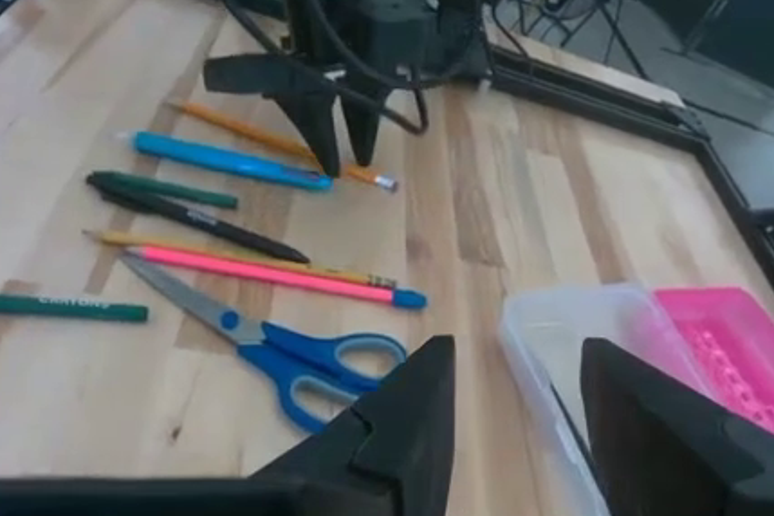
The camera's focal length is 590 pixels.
fingertips to the green pen seen at <17, 305> - 30.1 cm.
fingers to the scissors forward along the gripper's axis - 19.6 cm.
sideways move to the scissors - Left by 10.8 cm.
